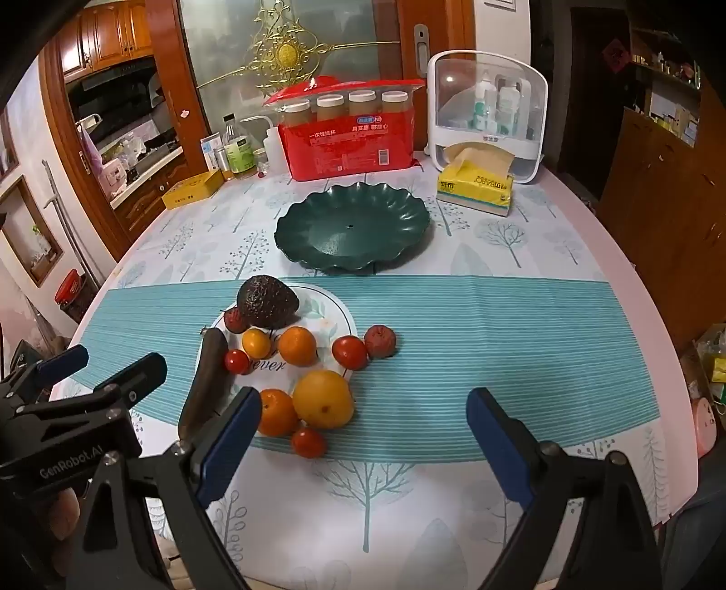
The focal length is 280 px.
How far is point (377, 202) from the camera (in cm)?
46.3
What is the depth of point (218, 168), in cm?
65.1
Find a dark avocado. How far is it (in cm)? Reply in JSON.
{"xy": [267, 301], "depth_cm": 29.0}
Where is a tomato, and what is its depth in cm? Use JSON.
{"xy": [350, 352], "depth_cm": 26.3}
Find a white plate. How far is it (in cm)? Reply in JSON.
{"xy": [334, 302], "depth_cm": 33.9}
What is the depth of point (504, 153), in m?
0.376
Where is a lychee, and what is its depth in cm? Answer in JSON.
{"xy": [380, 341], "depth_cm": 26.6}
